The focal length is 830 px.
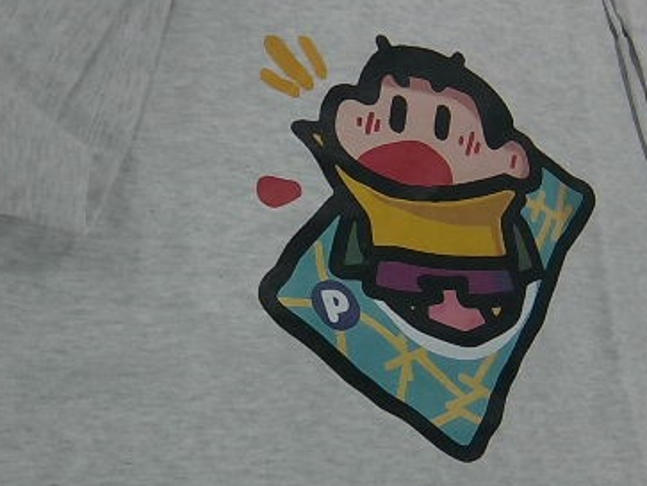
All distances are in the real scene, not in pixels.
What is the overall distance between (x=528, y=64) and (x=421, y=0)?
76 mm

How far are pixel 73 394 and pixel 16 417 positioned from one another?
0.024 meters

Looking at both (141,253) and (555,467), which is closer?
(141,253)

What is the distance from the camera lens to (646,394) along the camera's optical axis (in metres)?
0.475

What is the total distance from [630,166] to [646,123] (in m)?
0.031

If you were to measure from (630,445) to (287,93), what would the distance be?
0.261 meters

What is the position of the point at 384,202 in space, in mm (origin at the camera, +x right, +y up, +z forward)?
(30, 20, 418)

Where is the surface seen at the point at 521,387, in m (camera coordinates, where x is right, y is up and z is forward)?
(0.100, -0.074, 0.432)

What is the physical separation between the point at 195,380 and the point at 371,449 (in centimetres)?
9.1

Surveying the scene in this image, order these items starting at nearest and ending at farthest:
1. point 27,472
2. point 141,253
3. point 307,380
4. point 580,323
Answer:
1. point 27,472
2. point 141,253
3. point 307,380
4. point 580,323

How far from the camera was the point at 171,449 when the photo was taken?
0.331 m

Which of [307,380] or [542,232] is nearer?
[307,380]

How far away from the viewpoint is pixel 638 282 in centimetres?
49.5

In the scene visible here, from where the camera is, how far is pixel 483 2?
0.487 metres

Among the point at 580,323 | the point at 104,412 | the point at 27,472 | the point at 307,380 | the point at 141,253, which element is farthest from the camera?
the point at 580,323

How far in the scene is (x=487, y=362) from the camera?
42.5cm

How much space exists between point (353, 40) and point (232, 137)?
9.3 cm

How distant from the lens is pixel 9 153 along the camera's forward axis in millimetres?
303

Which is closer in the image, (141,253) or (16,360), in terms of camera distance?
(16,360)

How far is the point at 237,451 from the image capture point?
34.6 centimetres

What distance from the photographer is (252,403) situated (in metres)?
0.354

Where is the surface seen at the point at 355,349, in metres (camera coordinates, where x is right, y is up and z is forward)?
(0.015, -0.050, 0.386)

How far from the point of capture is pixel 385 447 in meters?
0.382
